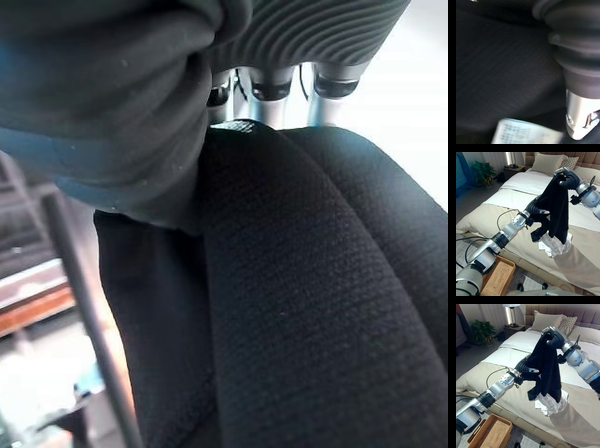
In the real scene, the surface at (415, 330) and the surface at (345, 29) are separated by 8.1 centimetres, point to point.
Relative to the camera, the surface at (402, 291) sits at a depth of 6.1 centimetres.
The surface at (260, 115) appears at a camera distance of 14.7 centimetres.
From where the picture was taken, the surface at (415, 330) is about 5.5 centimetres away.
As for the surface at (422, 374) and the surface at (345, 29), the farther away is the surface at (345, 29).
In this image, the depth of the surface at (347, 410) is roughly 4.6 centimetres.
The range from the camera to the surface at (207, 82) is 6.7 centimetres.
